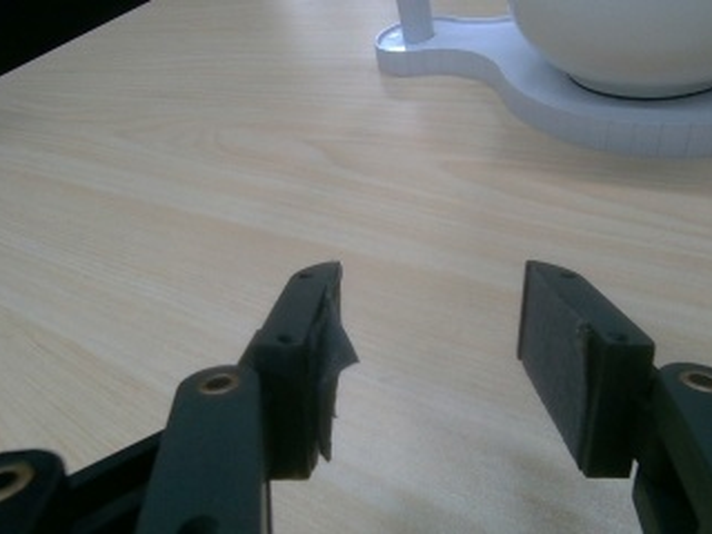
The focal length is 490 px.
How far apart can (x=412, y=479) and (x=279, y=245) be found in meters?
0.126

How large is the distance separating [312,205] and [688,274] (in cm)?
16.5

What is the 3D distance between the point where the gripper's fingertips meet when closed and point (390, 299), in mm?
79

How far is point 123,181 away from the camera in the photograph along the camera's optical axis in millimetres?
305

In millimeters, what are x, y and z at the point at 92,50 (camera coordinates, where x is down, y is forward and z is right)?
(-233, 535, -282)

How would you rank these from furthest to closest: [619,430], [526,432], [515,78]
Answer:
1. [515,78]
2. [526,432]
3. [619,430]

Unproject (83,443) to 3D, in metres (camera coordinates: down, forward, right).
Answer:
(0.063, 0.178, -0.096)

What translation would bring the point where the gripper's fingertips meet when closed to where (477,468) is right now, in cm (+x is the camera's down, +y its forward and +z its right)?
(5.2, 2.7, 1.9)

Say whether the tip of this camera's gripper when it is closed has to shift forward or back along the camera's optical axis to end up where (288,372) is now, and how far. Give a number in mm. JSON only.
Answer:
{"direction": "back", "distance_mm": 39}

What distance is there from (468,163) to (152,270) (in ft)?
0.532

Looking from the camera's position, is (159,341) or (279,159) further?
(279,159)

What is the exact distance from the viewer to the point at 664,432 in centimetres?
6.3

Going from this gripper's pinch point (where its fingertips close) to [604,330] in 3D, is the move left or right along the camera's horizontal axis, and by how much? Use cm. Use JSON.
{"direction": "right", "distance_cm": 2.1}

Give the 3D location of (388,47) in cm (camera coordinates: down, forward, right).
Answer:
(-14.6, 32.0, 2.2)

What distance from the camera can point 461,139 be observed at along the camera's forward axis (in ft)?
0.819

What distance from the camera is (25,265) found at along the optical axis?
0.272 metres

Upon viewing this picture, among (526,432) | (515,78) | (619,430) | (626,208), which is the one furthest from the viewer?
(515,78)

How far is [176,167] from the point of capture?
0.298 meters

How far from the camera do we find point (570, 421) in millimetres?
79

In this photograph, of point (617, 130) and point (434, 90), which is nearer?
point (617, 130)

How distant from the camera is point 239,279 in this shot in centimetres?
22.1

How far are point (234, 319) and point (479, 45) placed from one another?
0.223 metres

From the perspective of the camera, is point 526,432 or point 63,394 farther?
point 63,394

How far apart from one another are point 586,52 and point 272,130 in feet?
0.595

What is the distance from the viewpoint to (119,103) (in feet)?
1.328

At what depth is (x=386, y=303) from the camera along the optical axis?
0.622 ft

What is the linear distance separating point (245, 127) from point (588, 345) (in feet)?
0.914
